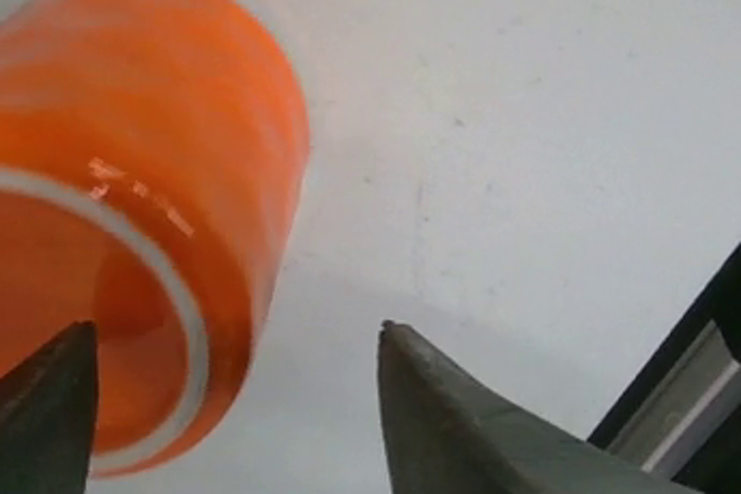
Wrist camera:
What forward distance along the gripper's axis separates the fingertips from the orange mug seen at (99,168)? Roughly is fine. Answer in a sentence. Depth-wise, along the approach, the orange mug seen at (99,168) lies in front of the fingers by 0.01 meters.
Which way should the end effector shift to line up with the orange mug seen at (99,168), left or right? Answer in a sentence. With respect to the fingers, the orange mug seen at (99,168) is located on the left.
